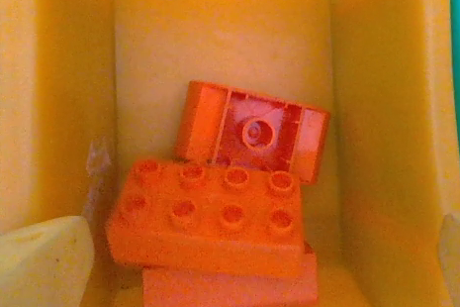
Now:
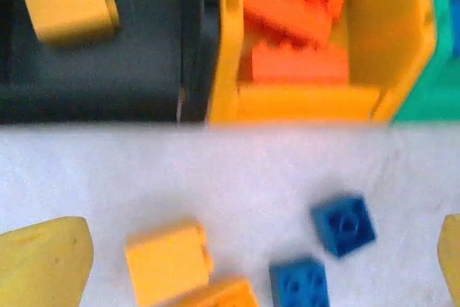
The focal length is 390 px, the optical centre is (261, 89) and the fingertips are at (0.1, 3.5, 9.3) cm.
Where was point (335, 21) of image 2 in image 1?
[307, 183]
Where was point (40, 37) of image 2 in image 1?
out of view
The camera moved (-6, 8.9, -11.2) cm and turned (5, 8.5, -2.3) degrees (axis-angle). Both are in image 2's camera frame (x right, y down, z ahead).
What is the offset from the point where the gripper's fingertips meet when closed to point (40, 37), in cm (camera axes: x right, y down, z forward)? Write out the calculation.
Same point in image 1: out of view, so can't triangulate
Estimated depth ≈ 20.6 cm
Right of the camera = (x - centre x) * depth / focal length = (40 - 261) * 20.6 / 390 = -11.7 cm
Down from the camera = (y - centre y) * depth / focal length = (37 - 89) * 20.6 / 390 = -2.7 cm
From the fingertips = (right, down, depth) - fingertips = (-11.7, -2.7, 20.6) - (0.1, 3.5, 9.3) = (-11.8, -6.2, 11.3) cm
Would closing now pinch that exact spot? no
